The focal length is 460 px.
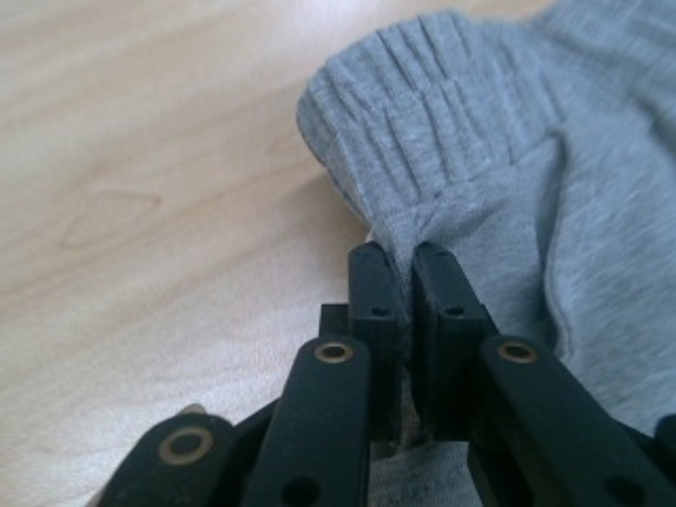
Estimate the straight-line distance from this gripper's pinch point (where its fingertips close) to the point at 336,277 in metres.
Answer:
0.029

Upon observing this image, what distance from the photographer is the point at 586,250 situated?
131 mm

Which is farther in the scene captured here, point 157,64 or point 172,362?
point 157,64

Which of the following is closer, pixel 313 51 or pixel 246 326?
pixel 246 326

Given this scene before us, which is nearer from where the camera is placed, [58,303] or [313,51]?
[58,303]

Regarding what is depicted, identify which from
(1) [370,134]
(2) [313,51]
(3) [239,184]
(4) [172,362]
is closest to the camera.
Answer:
(1) [370,134]

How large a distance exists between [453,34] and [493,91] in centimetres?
2.1

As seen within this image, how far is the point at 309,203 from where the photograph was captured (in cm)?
14.9

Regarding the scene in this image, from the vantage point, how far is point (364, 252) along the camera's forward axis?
11.2cm

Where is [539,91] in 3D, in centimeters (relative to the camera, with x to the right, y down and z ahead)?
(6.6, -5.3, 14.8)

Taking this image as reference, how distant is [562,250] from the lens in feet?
0.421

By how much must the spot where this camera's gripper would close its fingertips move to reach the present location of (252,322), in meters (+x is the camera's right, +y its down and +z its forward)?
(-0.037, 0.012, 0.020)

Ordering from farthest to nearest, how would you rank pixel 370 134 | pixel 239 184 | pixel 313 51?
pixel 313 51 → pixel 239 184 → pixel 370 134

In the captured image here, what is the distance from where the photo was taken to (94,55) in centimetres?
16.6

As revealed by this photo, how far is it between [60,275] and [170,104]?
0.067 metres

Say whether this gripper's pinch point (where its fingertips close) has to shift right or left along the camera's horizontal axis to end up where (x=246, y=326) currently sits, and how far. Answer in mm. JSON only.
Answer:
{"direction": "left", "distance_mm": 39}

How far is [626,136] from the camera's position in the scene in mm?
160

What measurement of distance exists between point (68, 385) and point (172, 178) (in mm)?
67

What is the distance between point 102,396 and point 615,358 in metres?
0.138

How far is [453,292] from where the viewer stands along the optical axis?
0.085m

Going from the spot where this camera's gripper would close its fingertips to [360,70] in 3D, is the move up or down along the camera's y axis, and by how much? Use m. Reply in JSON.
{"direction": "up", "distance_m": 0.050}

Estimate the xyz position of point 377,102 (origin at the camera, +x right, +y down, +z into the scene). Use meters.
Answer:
(0.009, -0.035, 0.106)

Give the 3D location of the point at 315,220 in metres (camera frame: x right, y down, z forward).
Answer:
(-0.007, -0.010, 0.147)

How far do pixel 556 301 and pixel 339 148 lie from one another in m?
0.070

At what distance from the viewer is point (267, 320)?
0.438 ft

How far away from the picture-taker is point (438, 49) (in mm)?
111

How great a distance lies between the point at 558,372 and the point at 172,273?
4.28 inches
